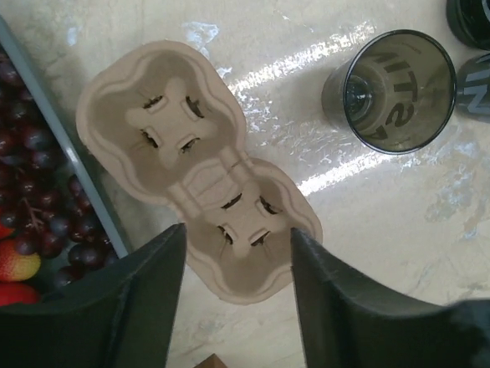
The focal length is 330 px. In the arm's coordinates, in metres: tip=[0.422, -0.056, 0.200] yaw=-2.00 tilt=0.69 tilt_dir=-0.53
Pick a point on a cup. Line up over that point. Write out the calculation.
Cup: at (487, 94)
Going straight down, the gripper lands at: (231, 184)
Error right in the image: about 0.223 m
Error up in the image: about 0.073 m
Image right, in the arm's axes = (cos(yaw), sin(yaw)) = (cos(-2.00), sin(-2.00)) = (-0.416, -0.909)
Image up, in the arm's axes = (-sin(yaw), cos(yaw)) = (0.909, -0.416)
Move = error right * image right + error up * image up = 0.223 * (-0.416, -0.909) + 0.073 * (0.909, -0.416) = (-0.026, -0.233) m
New position = tip + move = (0.422, -0.056) + (-0.026, -0.233) = (0.396, -0.289) m
Distance to move = sqrt((-0.026)^2 + (-0.233)^2) = 0.234 m
Lined up to begin with (within 0.02 m)? 0.234 >= 0.02, so no
